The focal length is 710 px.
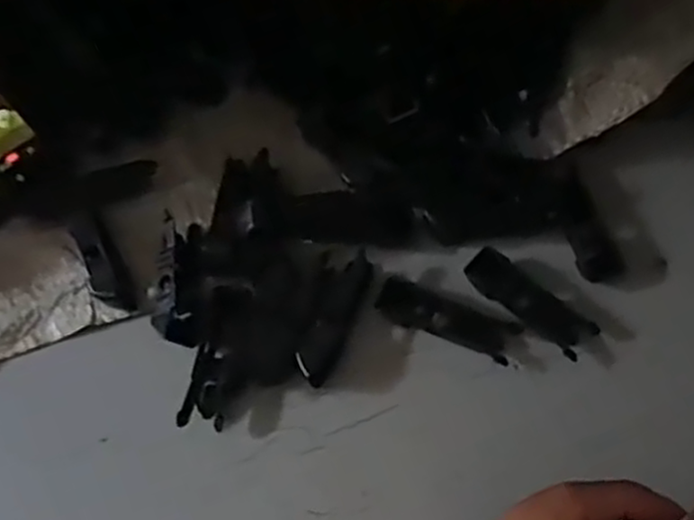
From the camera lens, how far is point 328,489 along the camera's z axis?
0.313 meters

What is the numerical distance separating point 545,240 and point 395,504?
146 mm

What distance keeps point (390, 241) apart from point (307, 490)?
0.126 meters

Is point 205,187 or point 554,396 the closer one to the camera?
point 554,396

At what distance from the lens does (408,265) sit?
1.164 ft

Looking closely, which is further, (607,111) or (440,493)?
(607,111)

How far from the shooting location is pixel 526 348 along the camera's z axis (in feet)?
1.058

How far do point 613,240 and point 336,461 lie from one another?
0.170 meters

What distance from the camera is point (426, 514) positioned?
30.0 centimetres

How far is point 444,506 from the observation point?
30.1cm

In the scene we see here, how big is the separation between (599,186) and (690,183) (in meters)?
0.048

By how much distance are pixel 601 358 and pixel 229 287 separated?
7.09 inches

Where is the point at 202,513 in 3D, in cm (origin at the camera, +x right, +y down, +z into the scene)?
(-6.3, 11.3, 32.1)

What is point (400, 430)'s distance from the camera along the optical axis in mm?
318

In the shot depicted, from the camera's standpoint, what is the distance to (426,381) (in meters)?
0.326

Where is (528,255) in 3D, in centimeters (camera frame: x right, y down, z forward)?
(9.1, -0.2, 34.6)

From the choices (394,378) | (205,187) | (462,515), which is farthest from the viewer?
(205,187)

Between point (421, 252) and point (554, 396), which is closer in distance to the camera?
point (554, 396)

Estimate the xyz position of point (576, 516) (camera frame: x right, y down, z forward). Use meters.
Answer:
(0.074, 0.083, 0.217)

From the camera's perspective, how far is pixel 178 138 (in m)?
0.399

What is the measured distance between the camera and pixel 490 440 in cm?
31.1

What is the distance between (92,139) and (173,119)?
4.2 cm

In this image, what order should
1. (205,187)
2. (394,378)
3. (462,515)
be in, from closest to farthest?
(462,515) → (394,378) → (205,187)
